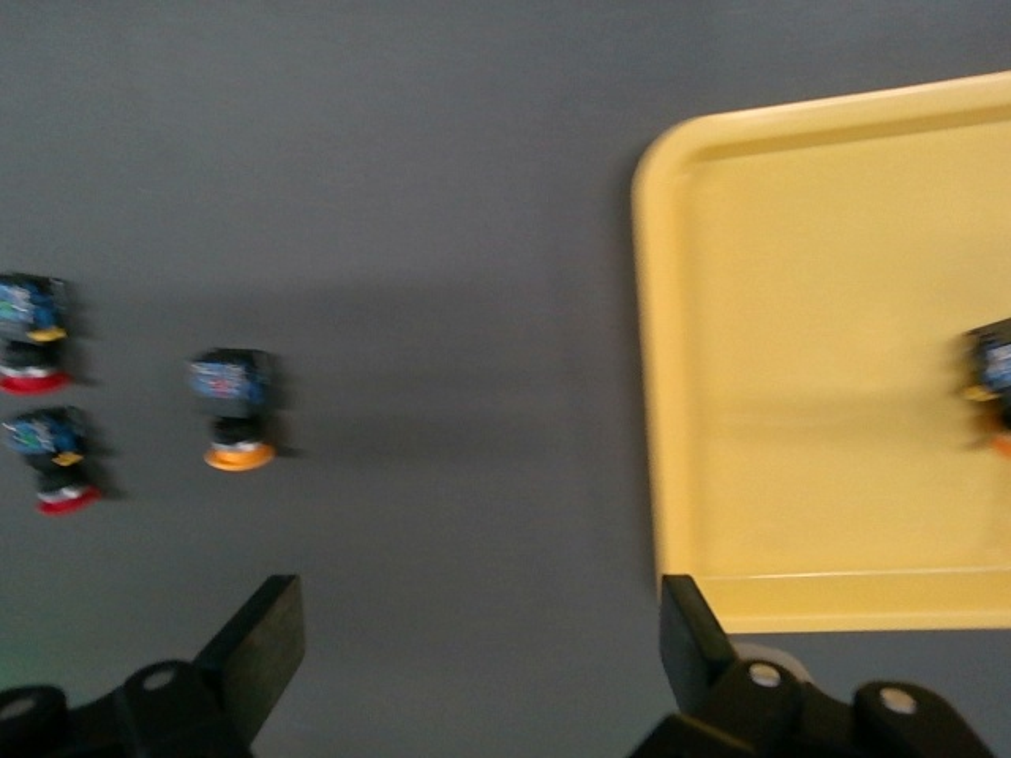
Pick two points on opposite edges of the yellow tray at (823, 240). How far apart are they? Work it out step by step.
Physical size ≈ 18.5 cm
Opposite edges: (644, 356), (960, 350)
Size in the image = √((960 − 644)² + (356 − 350)²) = 316 px
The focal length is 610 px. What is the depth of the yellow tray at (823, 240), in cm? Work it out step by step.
Distance = focal length × physical size ÷ size in the image = 610 × 18.5 ÷ 316 = 35.7 cm
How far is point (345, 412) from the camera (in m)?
0.42
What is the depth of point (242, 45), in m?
0.34
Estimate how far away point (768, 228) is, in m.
0.34
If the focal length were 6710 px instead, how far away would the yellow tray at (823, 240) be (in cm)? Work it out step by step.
Distance = focal length × physical size ÷ size in the image = 6710 × 18.5 ÷ 316 = 392.8 cm
